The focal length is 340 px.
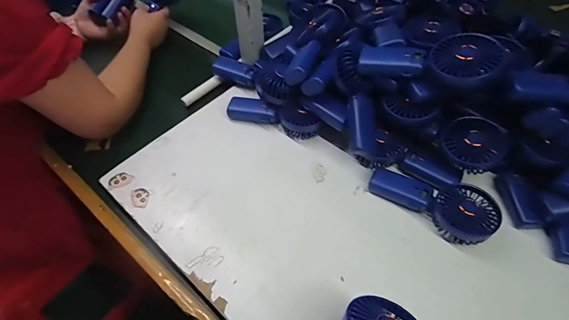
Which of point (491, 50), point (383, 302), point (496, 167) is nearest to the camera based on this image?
point (383, 302)

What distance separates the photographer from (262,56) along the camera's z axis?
694 millimetres

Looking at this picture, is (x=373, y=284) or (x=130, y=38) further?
(x=130, y=38)

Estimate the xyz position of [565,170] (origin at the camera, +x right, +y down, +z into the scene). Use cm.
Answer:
(39.9, 1.5, 47.7)

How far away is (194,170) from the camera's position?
22.16 inches

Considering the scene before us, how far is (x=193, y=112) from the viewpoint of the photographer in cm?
65.5

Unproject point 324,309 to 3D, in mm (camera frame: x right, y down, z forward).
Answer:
(51, 192, 431)

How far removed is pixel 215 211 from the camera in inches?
20.45

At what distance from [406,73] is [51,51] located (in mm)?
498

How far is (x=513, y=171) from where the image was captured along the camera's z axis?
1.747 ft

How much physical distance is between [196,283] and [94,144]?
0.356m

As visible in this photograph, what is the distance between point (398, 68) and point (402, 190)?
18.2 cm

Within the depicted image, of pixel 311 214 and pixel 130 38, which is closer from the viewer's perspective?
pixel 311 214

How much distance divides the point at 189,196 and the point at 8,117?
0.314 m

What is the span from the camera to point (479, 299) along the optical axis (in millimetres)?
447

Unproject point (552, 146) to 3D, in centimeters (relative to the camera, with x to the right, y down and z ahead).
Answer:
(38.8, -2.0, 48.7)

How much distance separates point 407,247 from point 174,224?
0.350 metres

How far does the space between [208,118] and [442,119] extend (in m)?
0.412

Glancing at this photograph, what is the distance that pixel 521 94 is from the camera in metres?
0.437

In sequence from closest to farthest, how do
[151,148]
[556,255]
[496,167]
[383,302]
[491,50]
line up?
[383,302], [491,50], [556,255], [496,167], [151,148]

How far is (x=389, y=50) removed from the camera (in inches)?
19.66

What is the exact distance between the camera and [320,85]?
53.5cm

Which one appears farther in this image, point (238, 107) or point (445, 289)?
point (238, 107)
